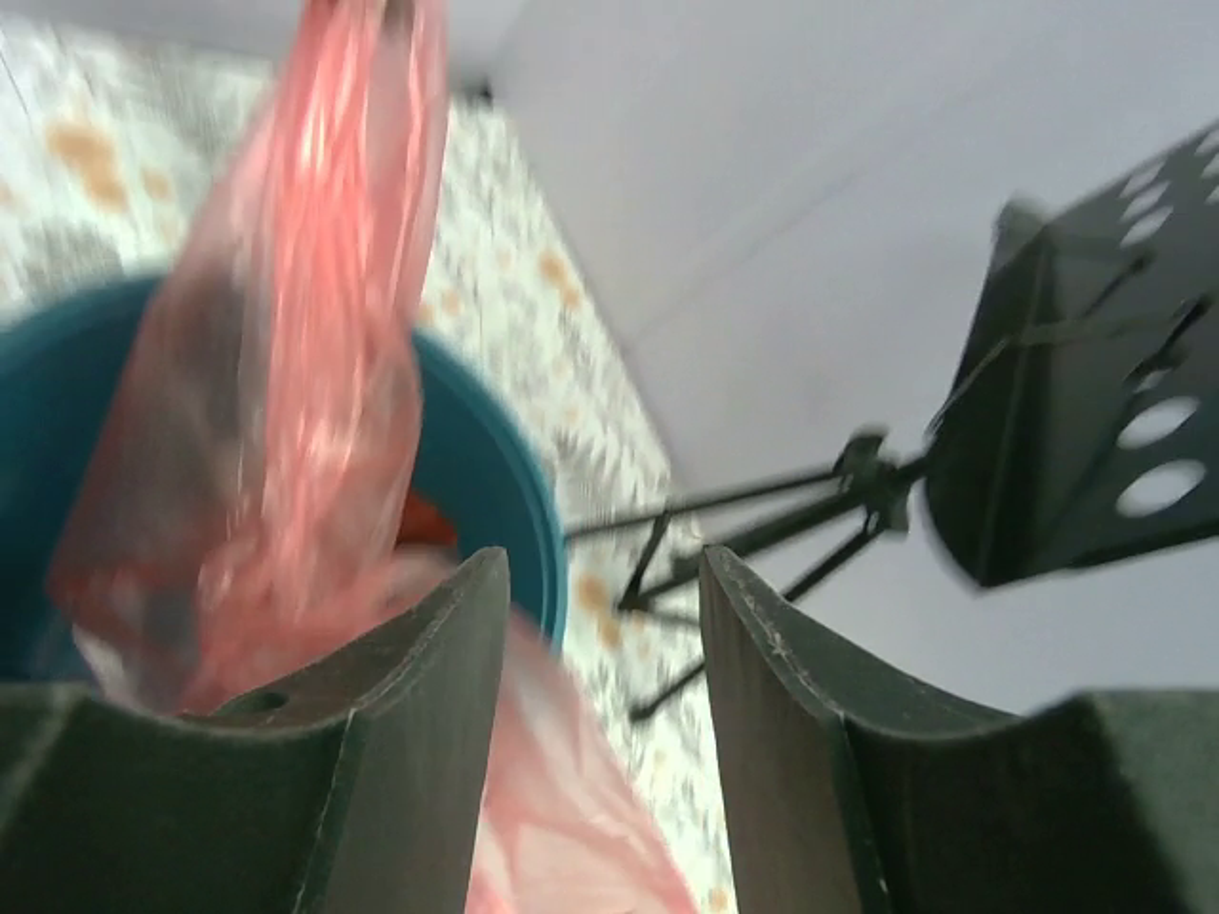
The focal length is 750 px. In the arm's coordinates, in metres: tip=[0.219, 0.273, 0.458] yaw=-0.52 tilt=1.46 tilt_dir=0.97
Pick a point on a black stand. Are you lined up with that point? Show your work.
Black stand: pixel (873, 484)
Spot straight below the gripper: (188, 807)
Error right in the image: about 0.302 m
Error up in the image: about 0.185 m
Image right, in the arm's axes = (cos(yaw), sin(yaw)) = (cos(-0.52), sin(-0.52)) = (0.868, -0.497)
Image up, in the arm's axes = (-sin(yaw), cos(yaw)) = (0.497, 0.868)
Move = error right * image right + error up * image up = 0.302 * (0.868, -0.497) + 0.185 * (0.497, 0.868) = (0.354, 0.010) m
Goal = tip + move = (0.219, 0.273) + (0.354, 0.010) = (0.573, 0.283) m
Length of the move = sqrt(0.354^2 + 0.010^2) = 0.354 m
Lined up (within 0.02 m)? 0.354 >= 0.02, so no
